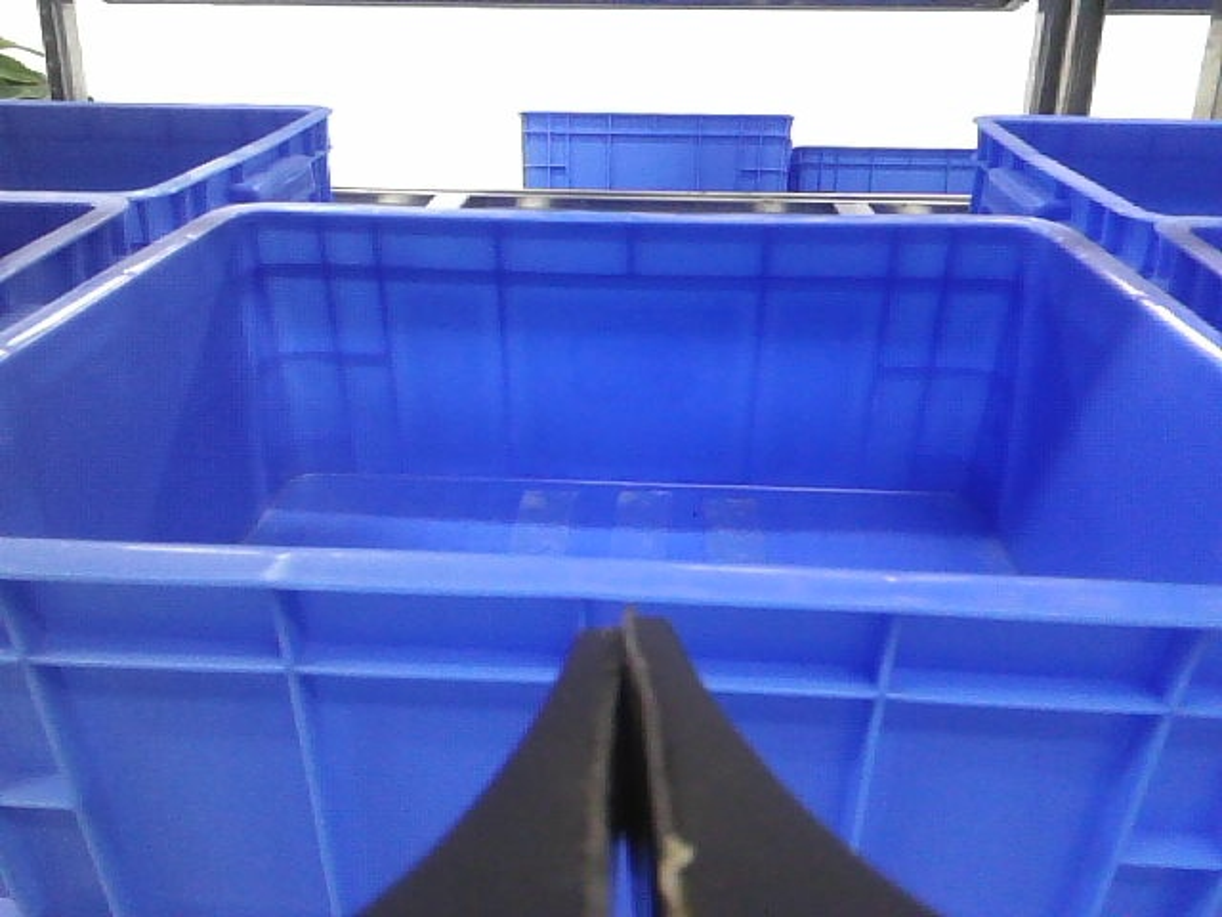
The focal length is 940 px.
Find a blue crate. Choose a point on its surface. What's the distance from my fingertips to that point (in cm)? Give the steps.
Where the fingertips would meet: at (629, 694), depth ≈ 11.7 cm
Blue crate: at (569, 151), depth ≈ 151.5 cm
Forward = object depth - fingertip depth = 151.5 - 11.7 = 139.8 cm
Right of the fingertips ≈ -6.0 cm
Down from the fingertips ≈ -49.0 cm
Distance = √(forward² + right² + down²) = √(139.8² + (-6.0)² + (-49.0)²) = 148.3 cm
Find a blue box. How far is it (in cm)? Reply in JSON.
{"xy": [1089, 157], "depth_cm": 76.7}
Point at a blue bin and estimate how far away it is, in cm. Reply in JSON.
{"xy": [62, 142], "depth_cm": 81.4}
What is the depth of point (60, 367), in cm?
34.7
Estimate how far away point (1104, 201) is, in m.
0.52
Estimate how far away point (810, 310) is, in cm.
49.6
